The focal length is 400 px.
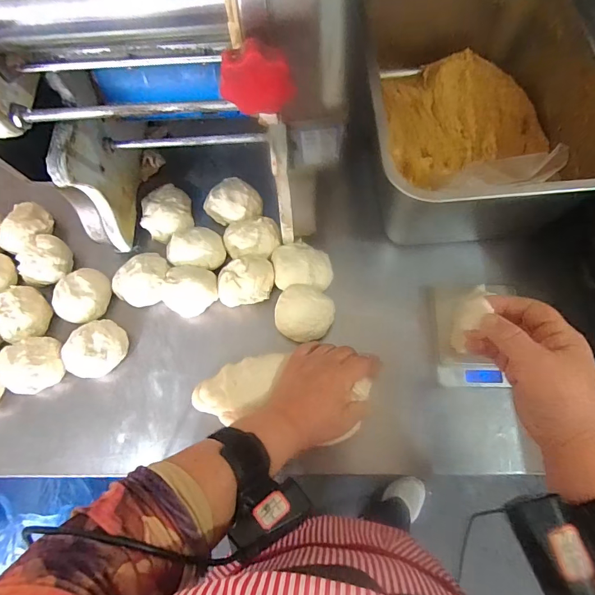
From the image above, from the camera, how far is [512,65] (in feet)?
1.92

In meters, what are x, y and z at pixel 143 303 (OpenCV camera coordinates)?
(-0.196, 0.008, 0.516)

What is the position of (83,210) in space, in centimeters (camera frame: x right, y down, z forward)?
(-25.5, -10.4, 48.2)

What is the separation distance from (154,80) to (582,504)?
53.6cm

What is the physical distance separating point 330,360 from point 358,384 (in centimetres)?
3.8

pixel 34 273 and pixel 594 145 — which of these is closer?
pixel 594 145

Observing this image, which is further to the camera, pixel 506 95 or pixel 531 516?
pixel 506 95

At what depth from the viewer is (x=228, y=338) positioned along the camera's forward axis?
1.687 feet

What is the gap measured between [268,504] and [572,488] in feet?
0.73

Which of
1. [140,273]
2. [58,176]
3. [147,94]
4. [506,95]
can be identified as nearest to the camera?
[58,176]

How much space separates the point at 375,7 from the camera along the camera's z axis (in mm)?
547

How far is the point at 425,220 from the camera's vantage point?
478 millimetres

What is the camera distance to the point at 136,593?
267 mm

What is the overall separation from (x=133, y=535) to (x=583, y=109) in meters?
0.61

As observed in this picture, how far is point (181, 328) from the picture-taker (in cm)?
52.1

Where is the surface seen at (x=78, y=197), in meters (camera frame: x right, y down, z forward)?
(-0.253, -0.116, 0.468)

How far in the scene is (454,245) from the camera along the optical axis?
1.719ft

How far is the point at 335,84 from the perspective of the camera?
0.967ft

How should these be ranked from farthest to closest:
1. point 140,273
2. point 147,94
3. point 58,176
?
point 140,273 → point 147,94 → point 58,176

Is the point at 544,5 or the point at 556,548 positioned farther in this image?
the point at 544,5

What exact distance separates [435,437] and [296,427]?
195 millimetres

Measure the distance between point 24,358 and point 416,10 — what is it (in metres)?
0.68

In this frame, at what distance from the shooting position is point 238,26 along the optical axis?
24.0cm
